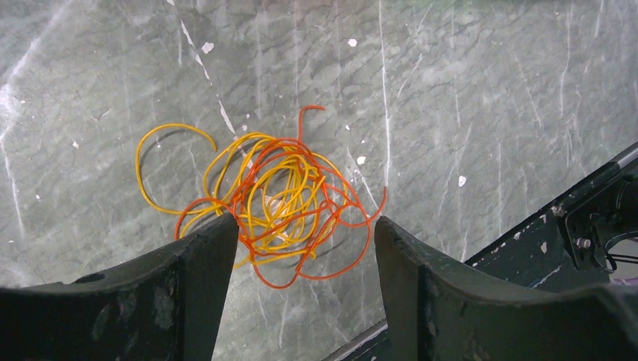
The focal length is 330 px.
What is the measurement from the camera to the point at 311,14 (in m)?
0.249

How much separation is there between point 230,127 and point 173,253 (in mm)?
151

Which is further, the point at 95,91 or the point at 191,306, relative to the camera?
the point at 95,91

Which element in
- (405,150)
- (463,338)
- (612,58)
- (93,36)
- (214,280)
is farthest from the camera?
(612,58)

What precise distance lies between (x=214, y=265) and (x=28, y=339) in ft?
0.232

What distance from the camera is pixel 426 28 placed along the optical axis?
28.4cm

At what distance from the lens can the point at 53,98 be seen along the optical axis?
0.646 feet

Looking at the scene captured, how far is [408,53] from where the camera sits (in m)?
0.279

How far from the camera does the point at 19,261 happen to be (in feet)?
0.639

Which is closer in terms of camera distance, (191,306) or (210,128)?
(191,306)

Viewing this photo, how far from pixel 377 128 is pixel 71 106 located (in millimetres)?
216

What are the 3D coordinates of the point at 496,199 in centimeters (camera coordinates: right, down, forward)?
(17.6, 1.7, 31.9)

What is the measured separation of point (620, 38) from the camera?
1.220 ft

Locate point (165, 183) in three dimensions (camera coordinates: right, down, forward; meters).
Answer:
(-0.103, 0.001, 0.220)

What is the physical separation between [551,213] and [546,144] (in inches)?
2.94

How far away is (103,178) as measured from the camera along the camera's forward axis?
0.681 ft

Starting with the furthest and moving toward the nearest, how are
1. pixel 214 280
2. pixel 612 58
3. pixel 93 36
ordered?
pixel 612 58
pixel 93 36
pixel 214 280

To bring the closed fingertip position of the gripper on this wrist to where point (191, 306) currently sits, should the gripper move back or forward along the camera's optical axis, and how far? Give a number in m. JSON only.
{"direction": "back", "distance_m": 0.054}

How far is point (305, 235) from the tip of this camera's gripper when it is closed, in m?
0.102

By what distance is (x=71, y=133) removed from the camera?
0.201 m

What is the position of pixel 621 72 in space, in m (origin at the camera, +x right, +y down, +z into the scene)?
(0.353, -0.128, 0.375)

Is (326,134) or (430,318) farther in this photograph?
(326,134)

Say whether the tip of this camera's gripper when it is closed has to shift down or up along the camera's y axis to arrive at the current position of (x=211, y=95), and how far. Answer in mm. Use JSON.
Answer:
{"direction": "up", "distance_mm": 78}

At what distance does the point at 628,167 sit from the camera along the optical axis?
383mm

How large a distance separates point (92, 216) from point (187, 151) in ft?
0.236

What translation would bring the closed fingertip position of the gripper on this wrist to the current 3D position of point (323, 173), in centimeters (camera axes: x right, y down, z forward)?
(1.0, -2.5, 10.9)

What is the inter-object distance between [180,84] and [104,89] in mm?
46
